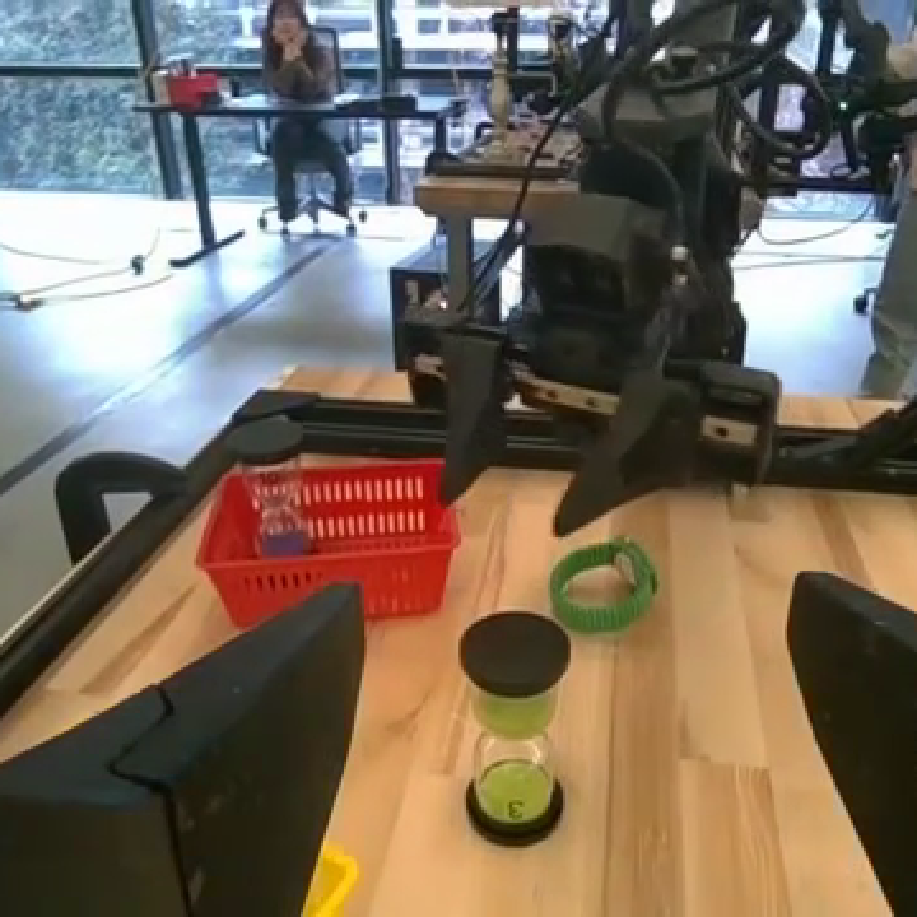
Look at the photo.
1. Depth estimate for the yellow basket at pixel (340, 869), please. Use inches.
11.9
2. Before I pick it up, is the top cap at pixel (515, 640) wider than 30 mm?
yes
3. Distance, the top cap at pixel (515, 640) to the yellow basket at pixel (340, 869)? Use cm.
11.0
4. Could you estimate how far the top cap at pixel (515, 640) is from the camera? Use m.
0.350
